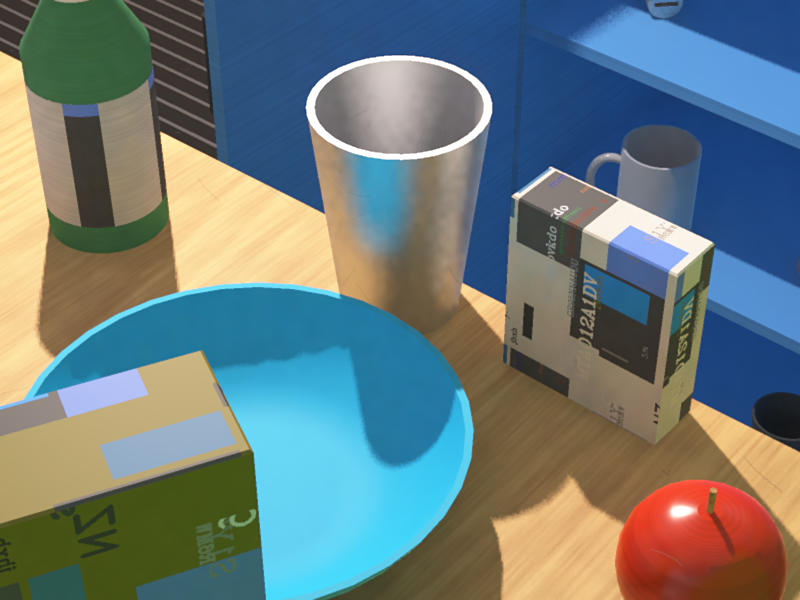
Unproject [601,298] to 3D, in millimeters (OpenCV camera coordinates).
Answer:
(78, -1, 648)

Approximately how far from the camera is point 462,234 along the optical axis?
697mm

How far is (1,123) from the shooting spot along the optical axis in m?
0.849

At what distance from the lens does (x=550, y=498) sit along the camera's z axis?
2.134 ft

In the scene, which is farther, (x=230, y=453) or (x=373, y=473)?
(x=373, y=473)

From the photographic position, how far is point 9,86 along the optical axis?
34.47 inches

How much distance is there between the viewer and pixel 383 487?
0.646 metres

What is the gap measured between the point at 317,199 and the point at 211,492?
1.235 m

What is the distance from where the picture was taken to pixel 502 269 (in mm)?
1989

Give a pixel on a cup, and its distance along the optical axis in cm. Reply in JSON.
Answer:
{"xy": [400, 198], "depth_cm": 66.3}

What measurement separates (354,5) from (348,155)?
3.017 ft

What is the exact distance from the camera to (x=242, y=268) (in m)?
0.760

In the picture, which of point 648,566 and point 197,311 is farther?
point 197,311

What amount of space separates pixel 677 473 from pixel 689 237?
0.097 m

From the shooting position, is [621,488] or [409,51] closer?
[621,488]

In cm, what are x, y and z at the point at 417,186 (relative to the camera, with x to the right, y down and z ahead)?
(0.7, -4.5, 65.9)

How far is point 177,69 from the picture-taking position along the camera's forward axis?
263.4 cm

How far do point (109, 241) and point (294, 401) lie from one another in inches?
5.44
